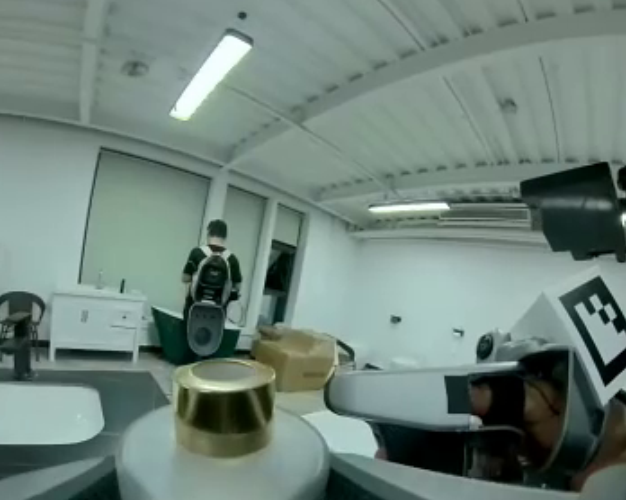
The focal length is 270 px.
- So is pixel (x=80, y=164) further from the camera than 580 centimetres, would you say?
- No
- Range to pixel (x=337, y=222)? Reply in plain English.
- Its depth is about 554 centimetres.
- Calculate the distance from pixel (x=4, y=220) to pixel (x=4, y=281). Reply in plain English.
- Just about 71 centimetres.
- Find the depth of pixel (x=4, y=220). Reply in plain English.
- About 182 centimetres from the camera.
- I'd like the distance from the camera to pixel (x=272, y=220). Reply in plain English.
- Pixel (x=272, y=220) sits about 448 centimetres away.
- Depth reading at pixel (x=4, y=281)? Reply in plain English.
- Approximately 176 centimetres.
